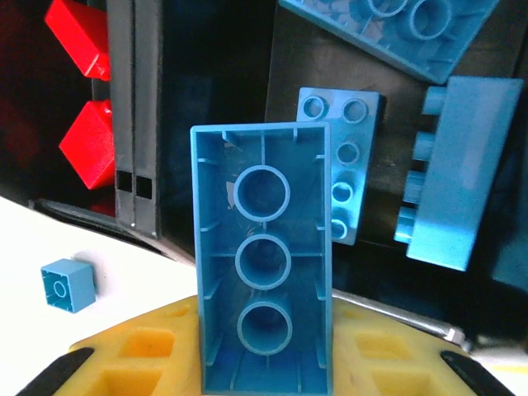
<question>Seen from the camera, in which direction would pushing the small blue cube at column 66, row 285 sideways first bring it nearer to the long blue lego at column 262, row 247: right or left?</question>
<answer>right</answer>
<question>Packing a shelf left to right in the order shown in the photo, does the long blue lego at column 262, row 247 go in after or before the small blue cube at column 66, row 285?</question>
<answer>after</answer>
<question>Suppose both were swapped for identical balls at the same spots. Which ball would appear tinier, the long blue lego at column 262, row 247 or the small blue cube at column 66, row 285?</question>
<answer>the small blue cube</answer>
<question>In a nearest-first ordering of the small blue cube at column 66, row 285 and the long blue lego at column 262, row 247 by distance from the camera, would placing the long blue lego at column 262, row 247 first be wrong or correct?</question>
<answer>correct</answer>
